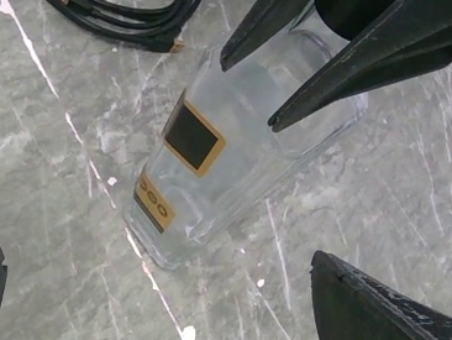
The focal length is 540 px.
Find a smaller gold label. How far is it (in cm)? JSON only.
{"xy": [154, 207], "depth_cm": 34.0}
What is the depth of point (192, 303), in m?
0.39
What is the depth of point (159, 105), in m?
0.45
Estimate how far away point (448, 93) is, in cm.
65.9
